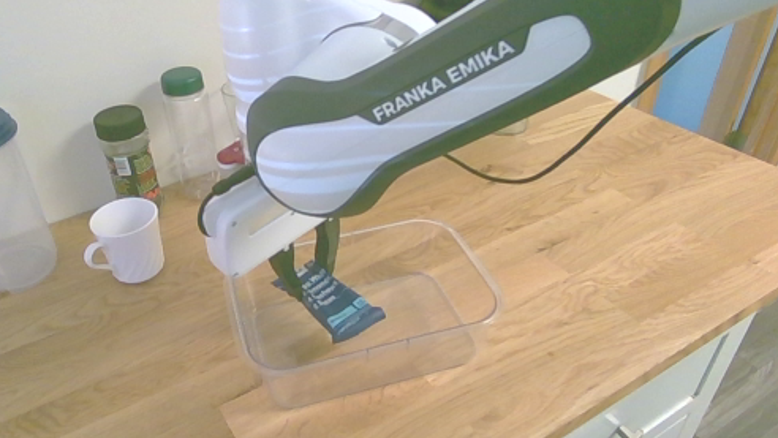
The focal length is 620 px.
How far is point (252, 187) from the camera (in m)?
0.54
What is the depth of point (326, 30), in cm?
43.7
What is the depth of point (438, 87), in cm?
31.4
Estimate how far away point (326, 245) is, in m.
0.65
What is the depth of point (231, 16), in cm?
44.1
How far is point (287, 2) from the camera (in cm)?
42.5
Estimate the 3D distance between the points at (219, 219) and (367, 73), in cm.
22.8
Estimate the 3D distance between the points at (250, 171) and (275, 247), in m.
0.09
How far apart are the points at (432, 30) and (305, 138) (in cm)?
9.2
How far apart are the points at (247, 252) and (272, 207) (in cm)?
4.6
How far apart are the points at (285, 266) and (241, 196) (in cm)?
11.1
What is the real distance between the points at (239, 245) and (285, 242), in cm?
5.7
